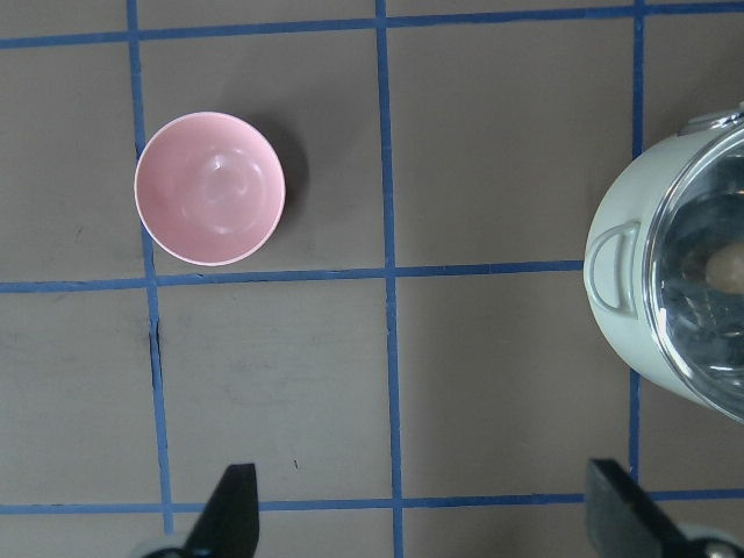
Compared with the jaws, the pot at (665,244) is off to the right.
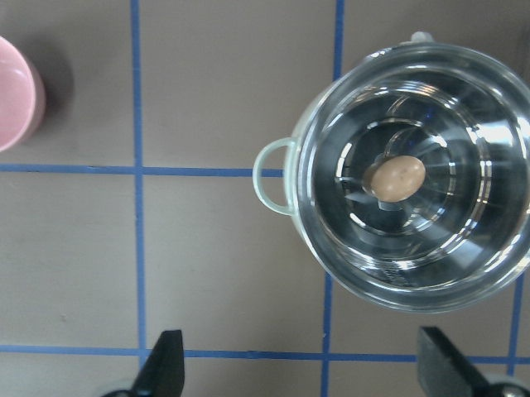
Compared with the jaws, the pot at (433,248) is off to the right.
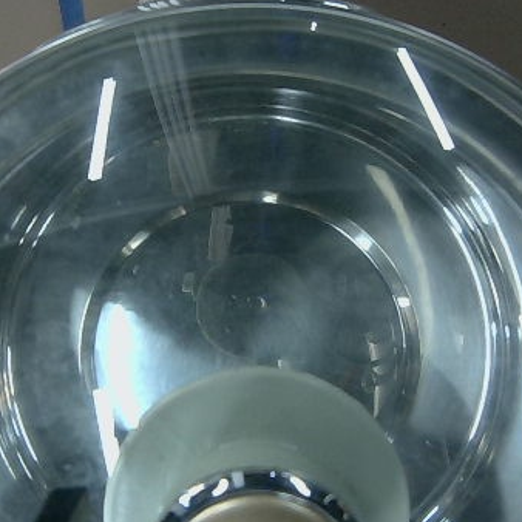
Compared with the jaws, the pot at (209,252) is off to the left.
